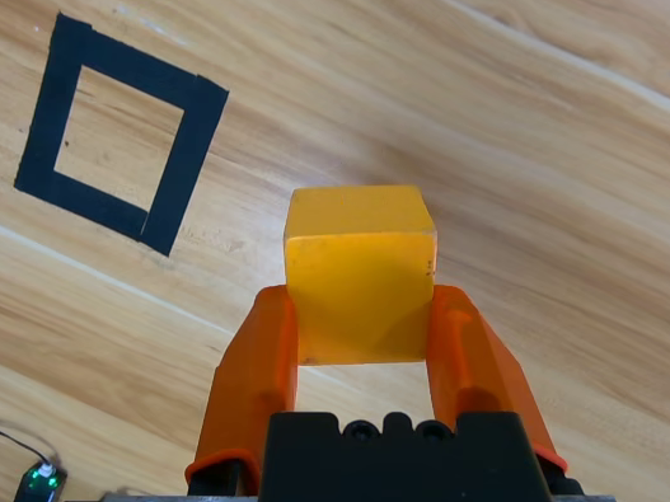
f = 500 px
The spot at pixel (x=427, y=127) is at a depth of 26.8 cm.
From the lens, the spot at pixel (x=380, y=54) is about 26.3 cm away.
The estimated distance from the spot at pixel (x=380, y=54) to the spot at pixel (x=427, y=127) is 4.5 cm.
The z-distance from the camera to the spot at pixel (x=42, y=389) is 32.7 cm.
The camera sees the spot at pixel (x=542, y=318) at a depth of 28.3 cm.
